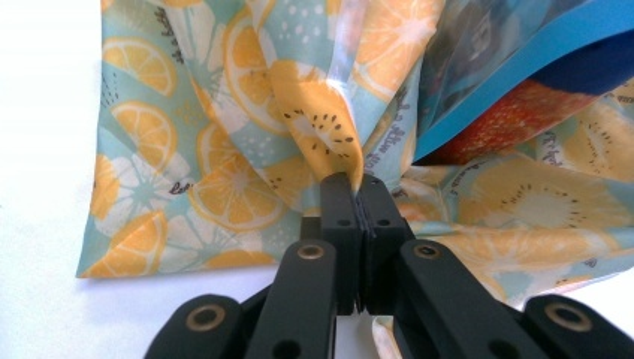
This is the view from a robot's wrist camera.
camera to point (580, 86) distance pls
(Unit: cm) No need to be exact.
9 centimetres
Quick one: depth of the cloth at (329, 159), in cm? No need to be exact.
10 centimetres
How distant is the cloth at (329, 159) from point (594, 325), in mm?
72 millimetres
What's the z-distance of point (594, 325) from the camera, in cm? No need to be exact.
5 centimetres
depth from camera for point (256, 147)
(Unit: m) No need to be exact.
0.13 metres
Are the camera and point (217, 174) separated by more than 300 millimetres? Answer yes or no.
no
